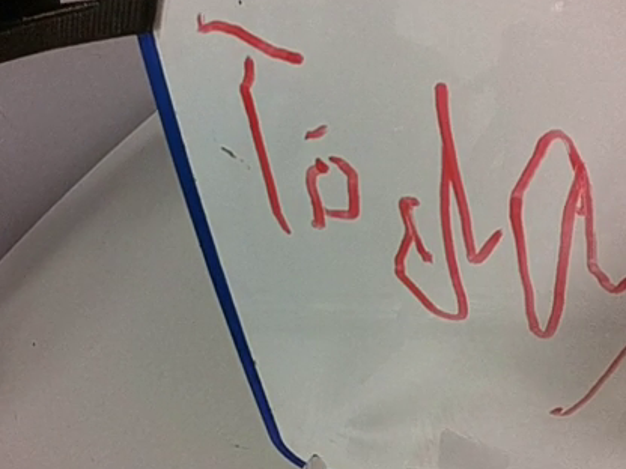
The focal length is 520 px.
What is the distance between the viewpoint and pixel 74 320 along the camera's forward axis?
36.9 centimetres

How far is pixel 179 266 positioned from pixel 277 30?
10.71 inches

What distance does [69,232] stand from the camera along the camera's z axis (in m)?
0.444

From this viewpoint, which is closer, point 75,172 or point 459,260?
point 459,260

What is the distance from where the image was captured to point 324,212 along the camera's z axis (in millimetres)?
139

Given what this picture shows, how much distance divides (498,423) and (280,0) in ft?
0.451

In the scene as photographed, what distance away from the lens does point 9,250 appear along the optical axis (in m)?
0.469

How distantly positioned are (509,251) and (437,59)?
49 millimetres

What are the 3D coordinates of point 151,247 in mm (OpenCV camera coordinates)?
(-125, 9, 388)

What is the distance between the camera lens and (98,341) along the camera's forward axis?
1.140 feet

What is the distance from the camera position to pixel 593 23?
3.30 inches

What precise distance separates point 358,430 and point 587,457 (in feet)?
0.277

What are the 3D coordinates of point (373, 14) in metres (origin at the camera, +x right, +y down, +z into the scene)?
(0.013, -0.047, 0.104)

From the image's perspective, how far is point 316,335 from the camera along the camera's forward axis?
0.167 meters

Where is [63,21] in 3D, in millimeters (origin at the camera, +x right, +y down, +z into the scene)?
(-69, -60, 125)

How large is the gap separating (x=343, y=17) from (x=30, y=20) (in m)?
0.091

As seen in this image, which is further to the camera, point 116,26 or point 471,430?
point 471,430

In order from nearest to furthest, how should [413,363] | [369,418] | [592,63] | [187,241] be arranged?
[592,63] < [413,363] < [369,418] < [187,241]

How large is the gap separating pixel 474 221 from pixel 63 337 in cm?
34.6

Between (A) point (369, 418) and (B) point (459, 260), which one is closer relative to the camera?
(B) point (459, 260)

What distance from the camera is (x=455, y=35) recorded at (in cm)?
9.9

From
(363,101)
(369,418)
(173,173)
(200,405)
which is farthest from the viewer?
(173,173)

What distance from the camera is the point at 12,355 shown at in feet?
1.228
